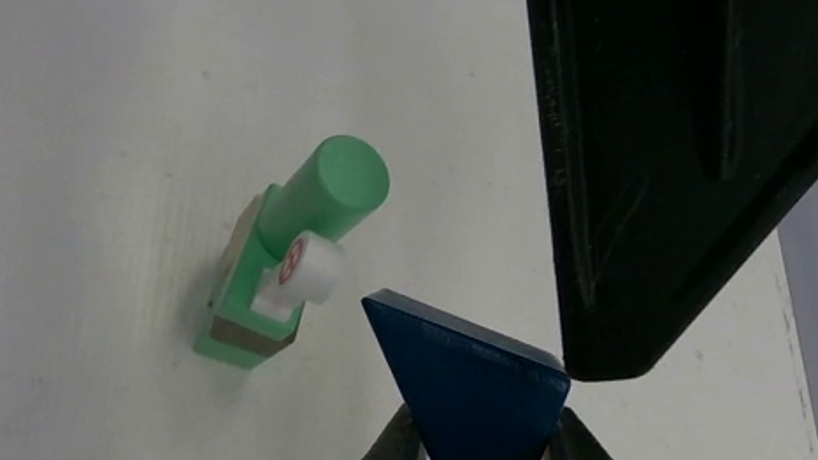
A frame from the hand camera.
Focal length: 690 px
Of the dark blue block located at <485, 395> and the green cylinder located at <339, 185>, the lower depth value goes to the dark blue block.
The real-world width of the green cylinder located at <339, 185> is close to 2.7 centimeters.
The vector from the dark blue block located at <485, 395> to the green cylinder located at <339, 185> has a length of 13.7 centimeters.
